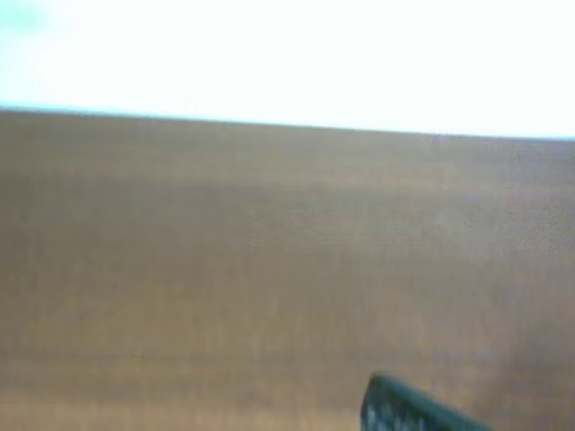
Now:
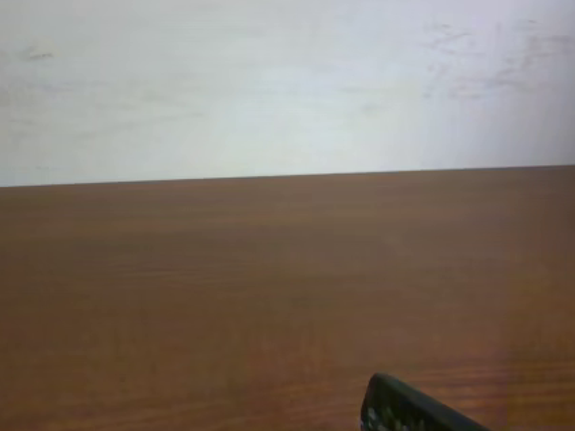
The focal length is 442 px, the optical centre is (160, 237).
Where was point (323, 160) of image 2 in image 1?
[396, 113]
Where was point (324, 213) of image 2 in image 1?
[383, 178]
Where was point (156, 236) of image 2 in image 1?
[213, 188]
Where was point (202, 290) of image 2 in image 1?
[249, 255]
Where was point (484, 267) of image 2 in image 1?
[528, 264]
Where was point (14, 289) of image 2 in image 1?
[82, 233]
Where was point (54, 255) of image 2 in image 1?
[118, 200]
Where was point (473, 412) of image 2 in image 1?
[464, 410]
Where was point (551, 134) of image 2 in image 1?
out of view
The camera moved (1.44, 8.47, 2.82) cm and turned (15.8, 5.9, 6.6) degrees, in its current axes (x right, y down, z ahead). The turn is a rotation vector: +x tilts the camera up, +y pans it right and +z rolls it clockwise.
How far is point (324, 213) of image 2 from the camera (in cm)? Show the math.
Match in image 1: (383, 178)
Lens distortion: small
With the camera's turn undone = (383, 178) rotated by (-15.8, -5.9, -6.6) degrees = (326, 279)
Disparity in y = 279 - 213 = 66 px
Pixels from centre = 279 - 237 = 42 px
Depth = (focal length * move down - pixels from centre * move ahead) / disparity = (442 * 8.47 - 42 * 2.82) / 66 = (3743.74 - 118.44) / 66 = 3625.3 / 66 = 54.9 cm
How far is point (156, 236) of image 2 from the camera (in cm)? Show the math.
Match in image 1: (213, 188)
Lens distortion: small
With the camera's turn undone = (213, 188) rotated by (-15.8, -5.9, -6.6) degrees = (168, 307)
Disparity in y = 307 - 236 = 71 px
Pixels from centre = 307 - 237 = 70 px
Depth = (focal length * move down - pixels from centre * move ahead) / disparity = (442 * 8.47 - 70 * 2.82) / 71 = (3743.74 - 197.4) / 71 = 3546.34 / 71 = 49.9 cm
